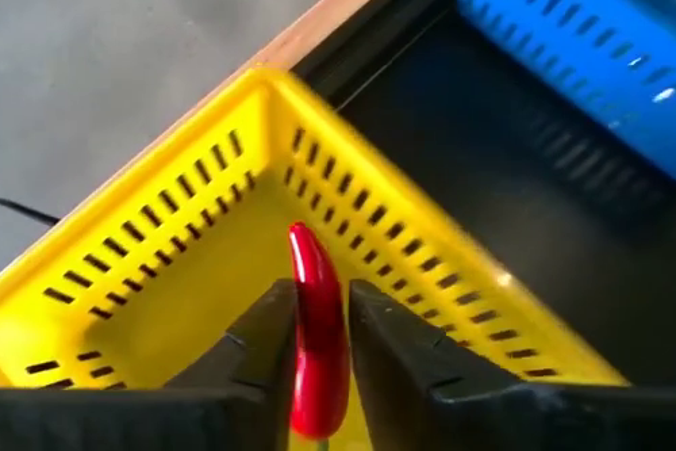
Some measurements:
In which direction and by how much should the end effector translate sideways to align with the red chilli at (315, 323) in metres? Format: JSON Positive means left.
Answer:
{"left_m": 0.003}
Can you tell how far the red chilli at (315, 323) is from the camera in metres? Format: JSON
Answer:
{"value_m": 0.102}
